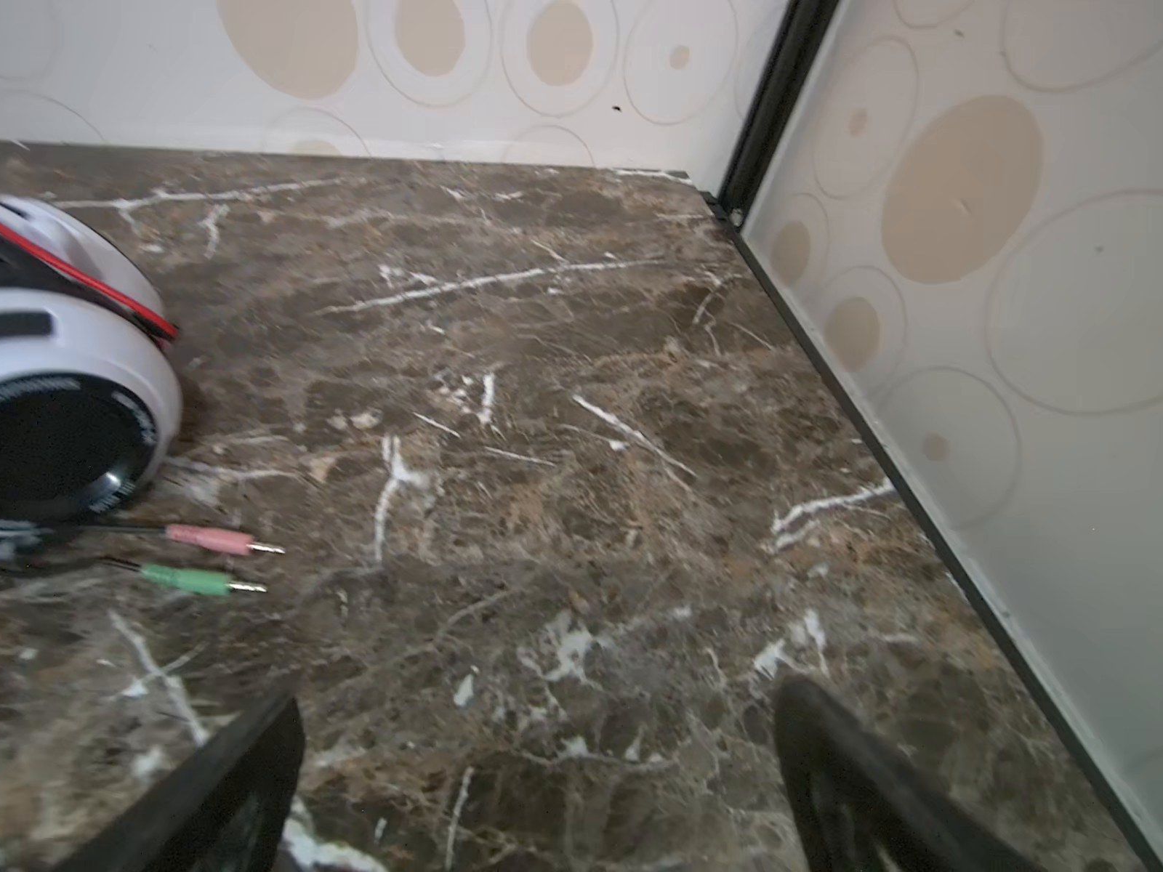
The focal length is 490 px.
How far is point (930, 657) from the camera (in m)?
0.23
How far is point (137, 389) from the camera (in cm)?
20.4
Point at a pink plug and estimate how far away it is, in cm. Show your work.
Location: (219, 540)
Edges: (164, 532), (283, 549)
Span in the image = sqrt((283 - 164)^2 + (549 - 532)^2) = 120 px
Actual span: about 5.3 cm
Depth = focal length * actual span / span in the image = 490 * 5.3 / 120 = 21.6 cm
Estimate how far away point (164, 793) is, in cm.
6.7
